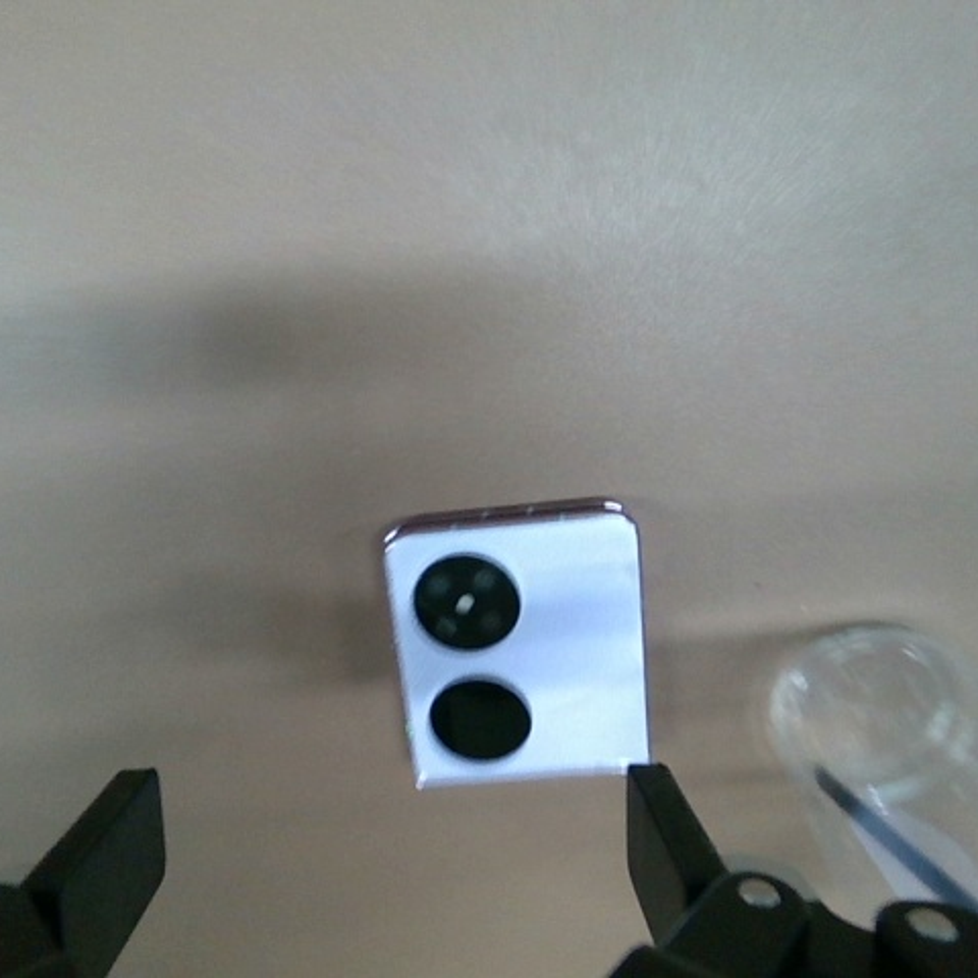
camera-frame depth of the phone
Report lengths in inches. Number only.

9.7

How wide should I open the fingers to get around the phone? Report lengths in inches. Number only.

3.1

